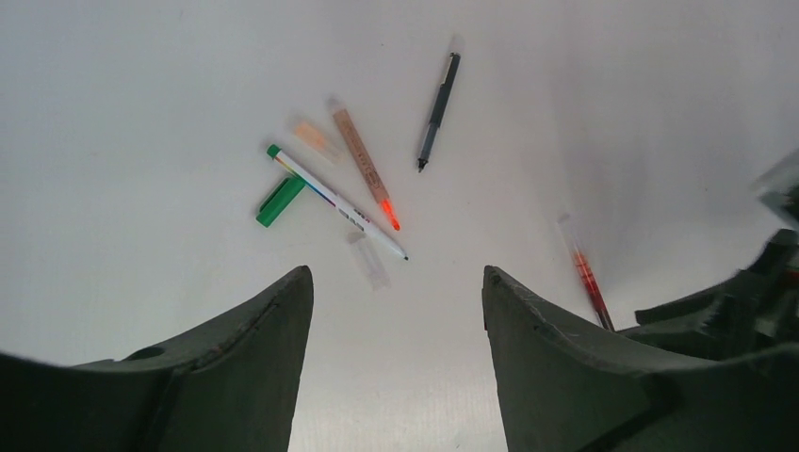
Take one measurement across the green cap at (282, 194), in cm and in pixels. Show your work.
Real size: about 4.3 cm
Edges: (259, 222), (298, 177)
Size in the image = sqrt((298 - 259)^2 + (222 - 177)^2) = 60 px
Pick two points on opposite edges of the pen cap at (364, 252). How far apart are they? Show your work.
Real size: about 4.8 cm
Edges: (354, 232), (381, 287)
Size in the image = sqrt((381 - 354)^2 + (287 - 232)^2) = 61 px
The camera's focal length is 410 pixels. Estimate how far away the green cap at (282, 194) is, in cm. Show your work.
Distance = focal length * real size / size in the image = 410 * 4.3 / 60 = 29.4 cm
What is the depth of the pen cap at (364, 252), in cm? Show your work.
Distance = focal length * real size / size in the image = 410 * 4.8 / 61 = 32.3 cm
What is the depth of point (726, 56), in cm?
41.6
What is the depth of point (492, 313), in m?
0.133
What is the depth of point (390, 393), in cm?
31.5
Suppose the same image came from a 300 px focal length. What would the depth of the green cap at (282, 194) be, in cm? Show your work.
Distance = focal length * real size / size in the image = 300 * 4.3 / 60 = 21.5 cm
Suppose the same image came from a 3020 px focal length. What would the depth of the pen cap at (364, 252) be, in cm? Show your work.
Distance = focal length * real size / size in the image = 3020 * 4.8 / 61 = 237.6 cm
